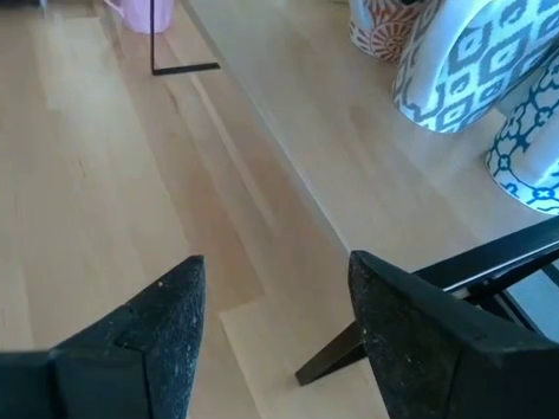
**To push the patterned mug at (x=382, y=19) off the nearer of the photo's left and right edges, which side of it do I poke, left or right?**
left

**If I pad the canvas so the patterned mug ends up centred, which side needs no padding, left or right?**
left

